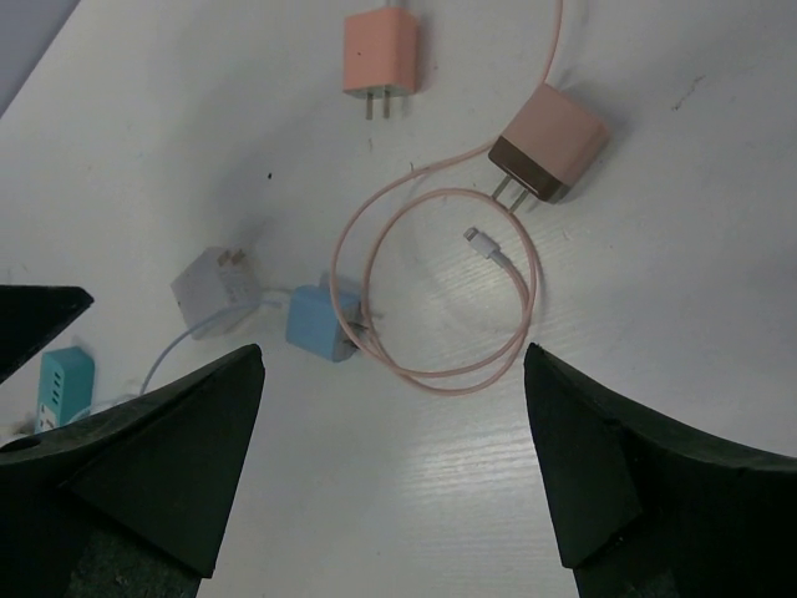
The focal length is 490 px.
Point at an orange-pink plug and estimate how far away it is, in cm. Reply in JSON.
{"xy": [380, 56], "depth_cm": 27.8}
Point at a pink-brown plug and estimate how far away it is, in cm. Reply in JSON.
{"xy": [548, 147], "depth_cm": 23.6}
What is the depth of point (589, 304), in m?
0.260
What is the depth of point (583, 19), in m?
0.247
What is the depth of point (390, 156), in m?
0.312
